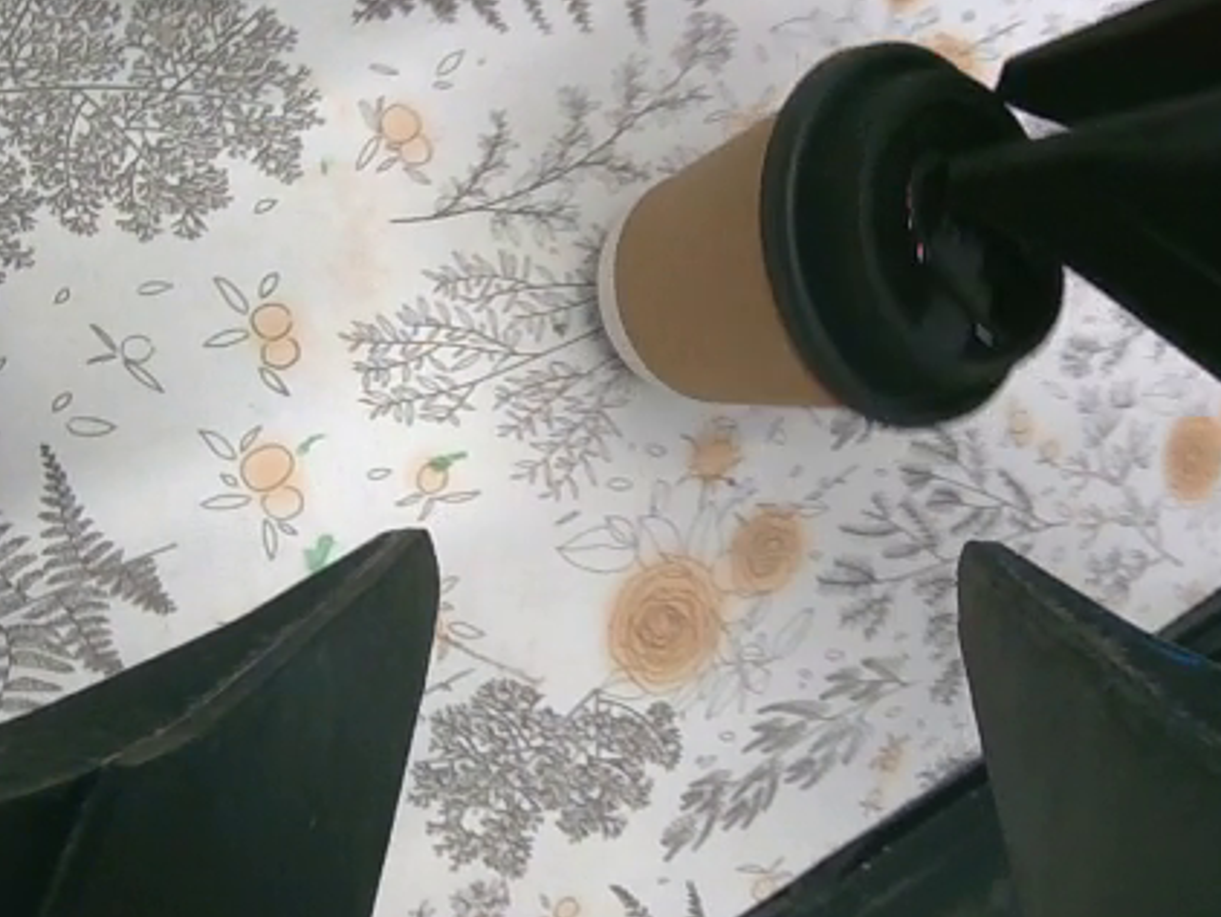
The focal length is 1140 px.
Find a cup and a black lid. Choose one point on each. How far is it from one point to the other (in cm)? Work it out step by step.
Cup: pixel (794, 270), depth ≈ 23.9 cm
Black lid: pixel (909, 313), depth ≈ 24.8 cm
Difference across the image ≈ 2.7 cm
Depth difference = 24.8 − 23.9 = 0.9 cm
Straight-line distance = √(difference across the image² + depth difference²) = √(2.7² + 0.9²) = 2.8 cm
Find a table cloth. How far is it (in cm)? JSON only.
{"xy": [284, 177], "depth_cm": 28.2}
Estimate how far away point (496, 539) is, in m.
0.320
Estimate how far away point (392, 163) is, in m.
0.295
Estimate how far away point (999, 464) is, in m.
0.421
